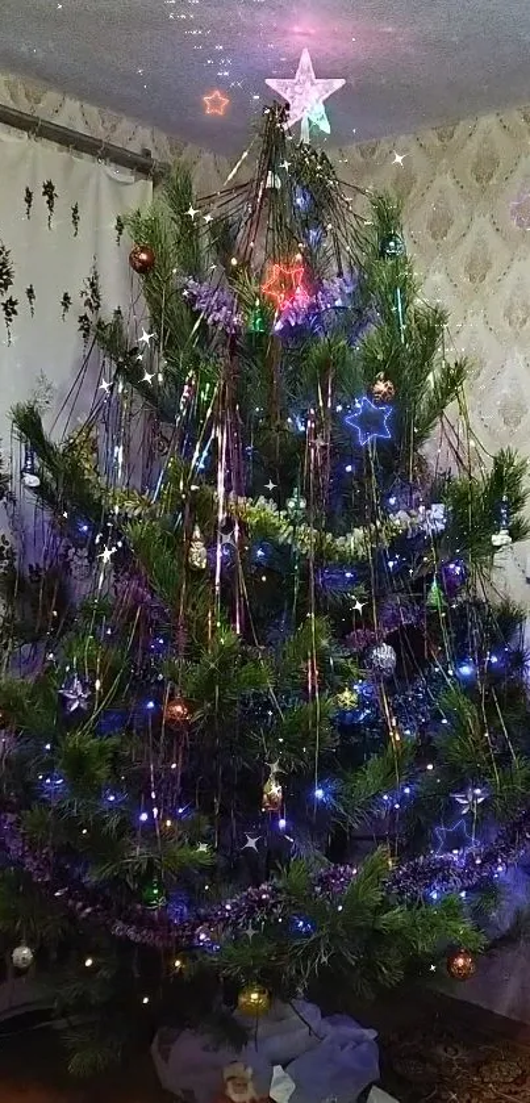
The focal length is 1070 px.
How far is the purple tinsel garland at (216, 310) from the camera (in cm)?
185.1
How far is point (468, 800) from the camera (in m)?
1.75
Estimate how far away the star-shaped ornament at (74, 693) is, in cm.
169.7
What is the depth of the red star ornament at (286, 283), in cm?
180.7
